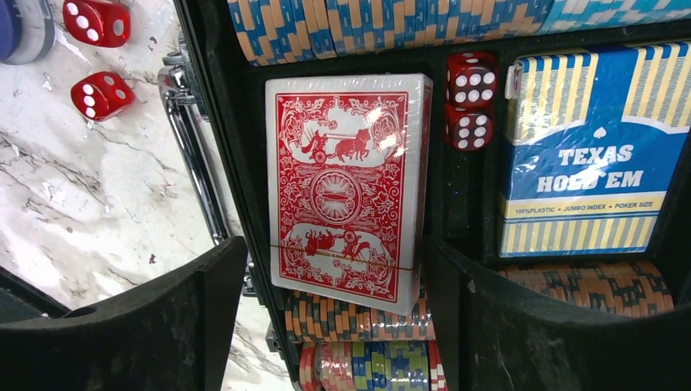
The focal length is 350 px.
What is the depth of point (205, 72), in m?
0.13
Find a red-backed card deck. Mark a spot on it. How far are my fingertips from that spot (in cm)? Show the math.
Where the fingertips would meet: at (335, 242), depth ≈ 14.9 cm
Red-backed card deck: at (346, 121), depth ≈ 13.3 cm
Forward = object depth - fingertip depth = 13.3 - 14.9 = -1.6 cm
Right of the fingertips ≈ 0.5 cm
Down from the fingertips ≈ -4.7 cm
Straight-line distance = sqrt(forward^2 + right^2 + down^2) = sqrt((-1.6)^2 + 0.5^2 + (-4.7)^2) = 5.0 cm
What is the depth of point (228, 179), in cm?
15.3
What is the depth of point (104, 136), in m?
0.19
